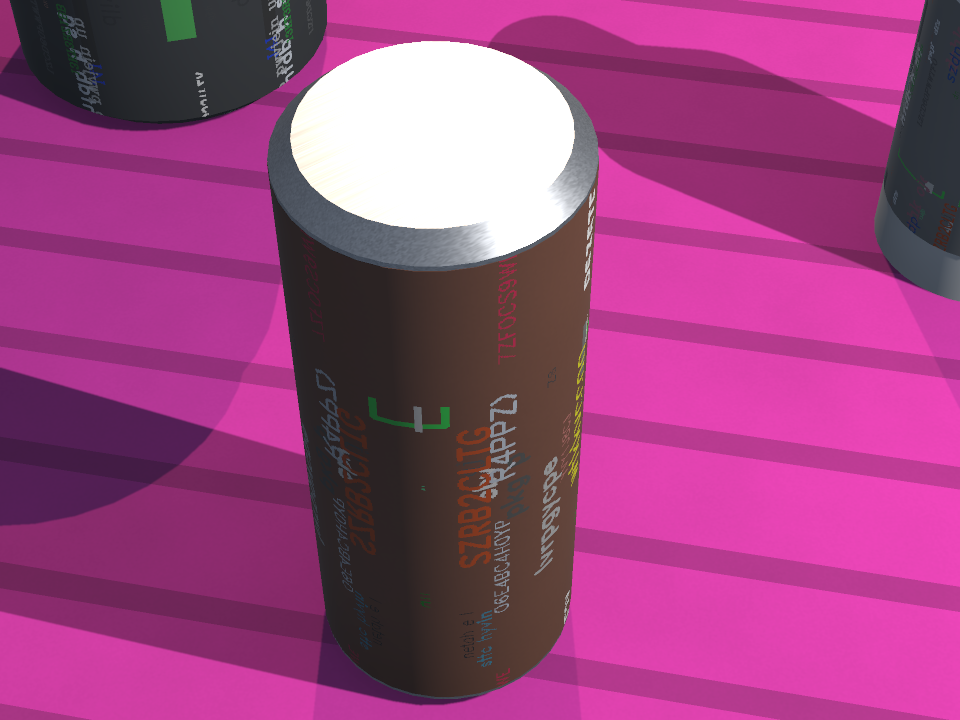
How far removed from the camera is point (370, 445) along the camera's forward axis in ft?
0.950

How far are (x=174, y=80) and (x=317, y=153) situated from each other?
20.4 centimetres

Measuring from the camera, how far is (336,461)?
300mm

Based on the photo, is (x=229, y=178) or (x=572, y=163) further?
(x=229, y=178)

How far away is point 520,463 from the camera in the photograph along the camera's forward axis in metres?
0.296

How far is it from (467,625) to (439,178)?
4.10 inches

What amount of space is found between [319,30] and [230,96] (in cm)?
3.7

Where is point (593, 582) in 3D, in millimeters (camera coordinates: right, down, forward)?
(25, 49, 372)

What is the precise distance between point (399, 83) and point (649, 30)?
9.44 inches

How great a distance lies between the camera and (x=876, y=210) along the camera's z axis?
1.458 feet

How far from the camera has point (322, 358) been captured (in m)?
0.280

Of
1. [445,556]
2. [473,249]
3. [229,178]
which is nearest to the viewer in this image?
[473,249]

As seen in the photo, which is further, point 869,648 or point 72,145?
point 72,145

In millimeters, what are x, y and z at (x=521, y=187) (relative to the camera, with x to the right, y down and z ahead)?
(6, -26, 259)

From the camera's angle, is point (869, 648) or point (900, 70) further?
point (900, 70)

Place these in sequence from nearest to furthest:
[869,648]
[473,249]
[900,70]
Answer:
[473,249], [869,648], [900,70]

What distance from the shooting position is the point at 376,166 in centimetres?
26.2

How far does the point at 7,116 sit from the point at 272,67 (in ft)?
0.252

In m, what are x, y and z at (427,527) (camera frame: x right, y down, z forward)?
(-0.009, 0.030, 0.303)

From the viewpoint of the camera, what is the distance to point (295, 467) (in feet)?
1.290

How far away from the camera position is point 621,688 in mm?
354

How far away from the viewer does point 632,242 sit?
44.2cm

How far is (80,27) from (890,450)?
23.4 centimetres
